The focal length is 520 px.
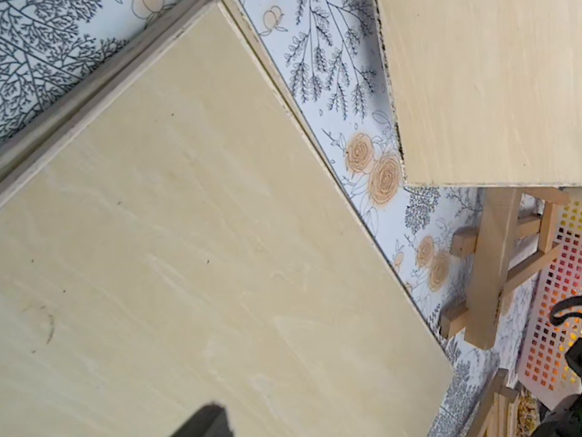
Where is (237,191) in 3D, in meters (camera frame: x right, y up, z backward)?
(-0.025, 0.015, -0.298)

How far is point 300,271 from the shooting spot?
35.1 centimetres

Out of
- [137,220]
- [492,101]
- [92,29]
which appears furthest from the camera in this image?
[492,101]

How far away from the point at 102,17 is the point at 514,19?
195mm

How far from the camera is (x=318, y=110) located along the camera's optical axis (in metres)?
0.345

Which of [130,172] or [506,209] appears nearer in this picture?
[130,172]

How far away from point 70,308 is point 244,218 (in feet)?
0.280

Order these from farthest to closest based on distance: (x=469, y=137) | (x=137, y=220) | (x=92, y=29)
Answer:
1. (x=469, y=137)
2. (x=137, y=220)
3. (x=92, y=29)

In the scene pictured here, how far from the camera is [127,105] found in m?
0.248

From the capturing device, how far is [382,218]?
1.396 ft

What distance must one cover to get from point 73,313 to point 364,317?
0.211 m

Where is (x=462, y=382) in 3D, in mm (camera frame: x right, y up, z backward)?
(205, -182, -628)

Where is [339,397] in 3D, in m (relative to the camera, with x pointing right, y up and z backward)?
(0.041, -0.121, -0.418)

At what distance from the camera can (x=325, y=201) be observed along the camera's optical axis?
13.74 inches

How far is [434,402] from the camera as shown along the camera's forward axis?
54.2cm

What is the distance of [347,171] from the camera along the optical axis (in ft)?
1.253

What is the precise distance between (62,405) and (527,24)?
10.65 inches

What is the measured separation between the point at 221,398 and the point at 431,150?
0.177 meters

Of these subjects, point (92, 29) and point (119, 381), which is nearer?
point (92, 29)

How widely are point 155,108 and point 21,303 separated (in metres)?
0.085

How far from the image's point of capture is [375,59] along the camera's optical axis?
0.367 meters

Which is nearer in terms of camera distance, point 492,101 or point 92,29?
point 92,29

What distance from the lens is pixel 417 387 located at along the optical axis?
0.510m
